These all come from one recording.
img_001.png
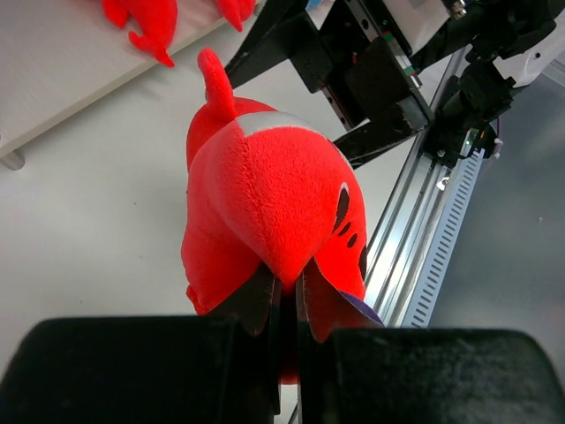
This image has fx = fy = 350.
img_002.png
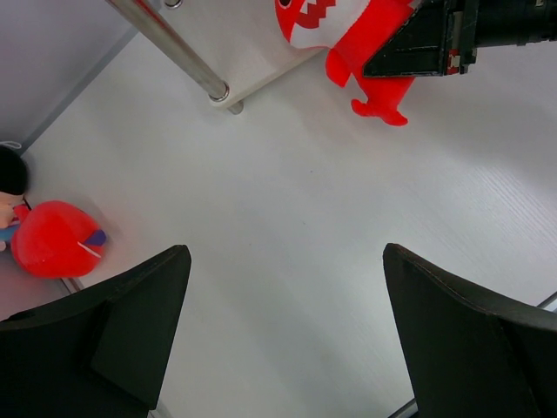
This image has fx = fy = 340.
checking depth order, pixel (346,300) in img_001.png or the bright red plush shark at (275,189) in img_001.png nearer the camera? pixel (346,300) in img_001.png
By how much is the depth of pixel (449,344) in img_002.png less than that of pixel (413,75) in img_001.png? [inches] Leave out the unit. 4.7
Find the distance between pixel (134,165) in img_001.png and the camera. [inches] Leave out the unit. 19.3
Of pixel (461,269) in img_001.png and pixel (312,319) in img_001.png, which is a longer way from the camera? pixel (461,269) in img_001.png
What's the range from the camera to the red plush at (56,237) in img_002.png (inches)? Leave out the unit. 18.4
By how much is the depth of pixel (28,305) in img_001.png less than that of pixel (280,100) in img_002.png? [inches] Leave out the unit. 3.8
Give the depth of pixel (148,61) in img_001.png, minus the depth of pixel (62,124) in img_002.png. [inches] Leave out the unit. -4.6
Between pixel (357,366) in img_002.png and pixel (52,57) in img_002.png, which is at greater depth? pixel (52,57) in img_002.png
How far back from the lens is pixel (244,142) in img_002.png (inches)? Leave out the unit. 20.4
